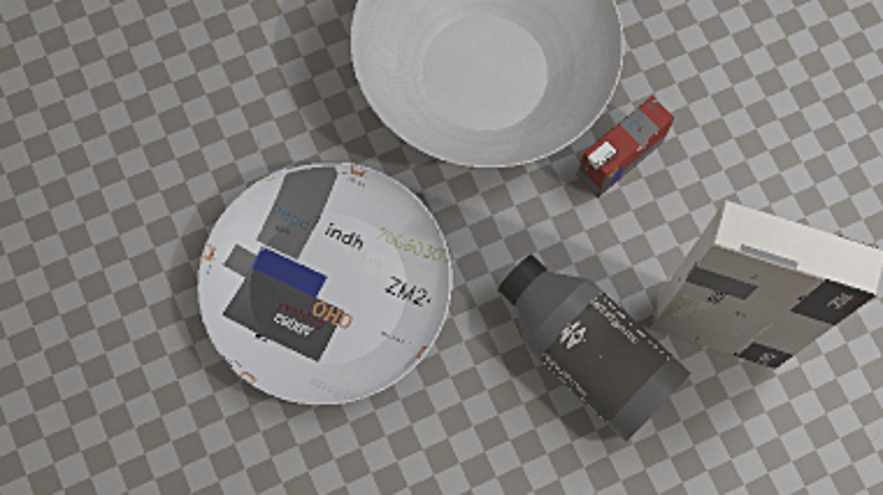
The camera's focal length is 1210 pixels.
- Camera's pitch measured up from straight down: 17°
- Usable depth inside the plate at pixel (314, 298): 2 cm
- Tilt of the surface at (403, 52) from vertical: 48°
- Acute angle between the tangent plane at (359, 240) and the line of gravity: 90°
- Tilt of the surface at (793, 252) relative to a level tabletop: 0°
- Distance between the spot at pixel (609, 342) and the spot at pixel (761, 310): 9 cm
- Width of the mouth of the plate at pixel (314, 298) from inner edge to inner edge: 15 cm
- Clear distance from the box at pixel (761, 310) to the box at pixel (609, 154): 7 cm
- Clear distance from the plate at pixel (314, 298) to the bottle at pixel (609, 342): 3 cm
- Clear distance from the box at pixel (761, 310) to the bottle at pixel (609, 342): 1 cm
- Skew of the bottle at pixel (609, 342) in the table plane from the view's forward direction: 46°
